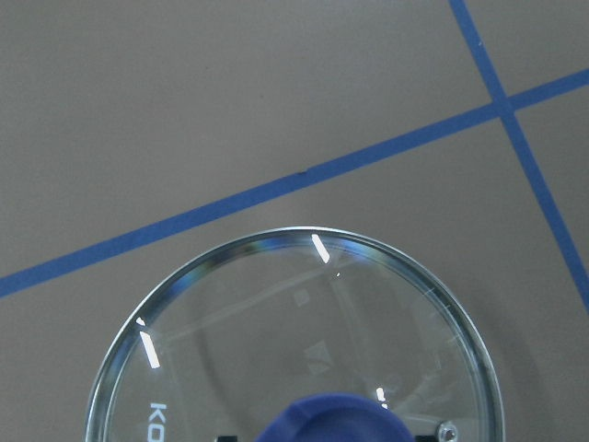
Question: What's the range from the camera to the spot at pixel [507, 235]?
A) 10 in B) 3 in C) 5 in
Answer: A)

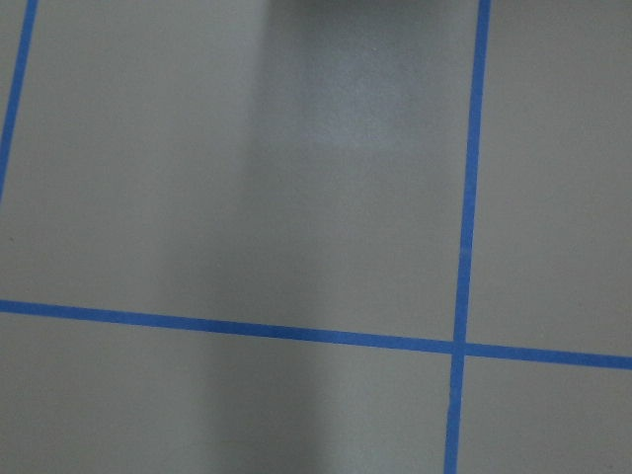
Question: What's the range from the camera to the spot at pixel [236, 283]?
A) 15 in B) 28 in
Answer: A)

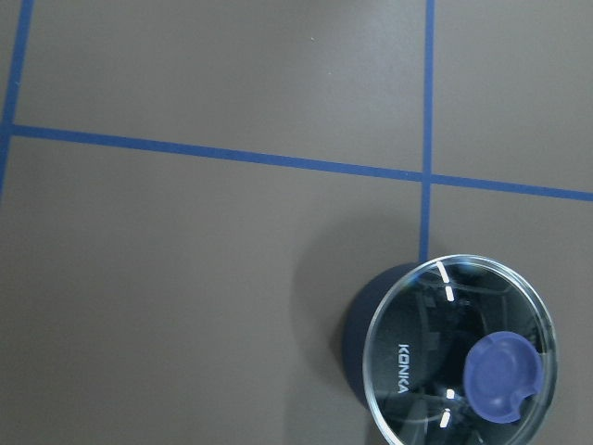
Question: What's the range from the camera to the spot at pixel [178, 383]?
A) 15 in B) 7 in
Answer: A)

